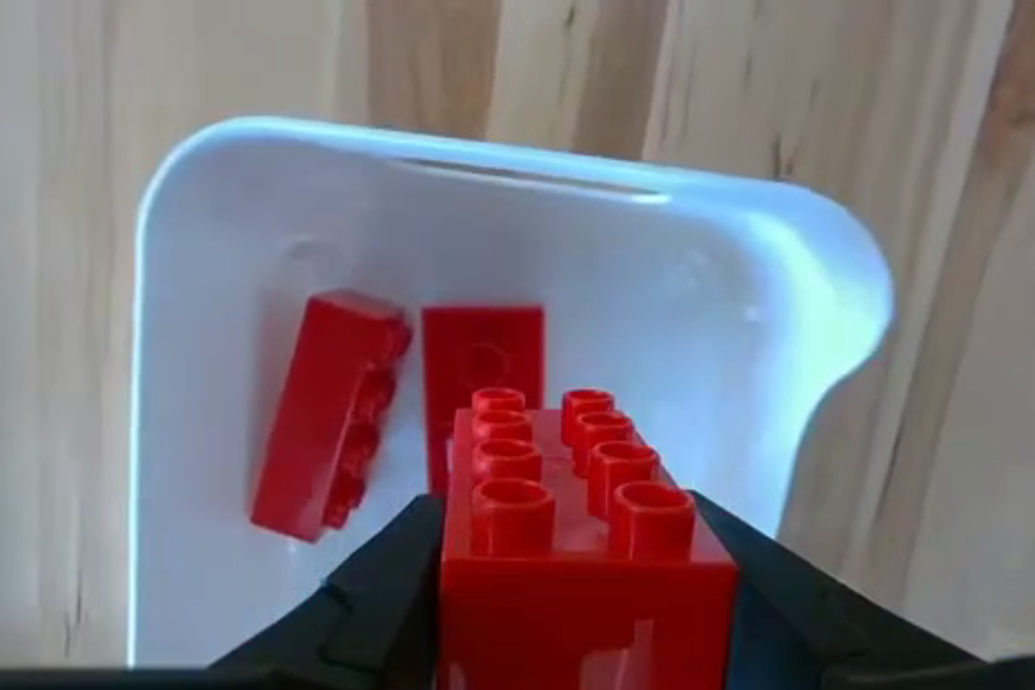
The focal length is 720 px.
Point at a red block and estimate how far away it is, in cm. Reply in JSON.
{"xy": [352, 337], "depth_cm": 18.4}
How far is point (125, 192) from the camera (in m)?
0.21
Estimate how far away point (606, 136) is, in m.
0.20
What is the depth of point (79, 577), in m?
0.24
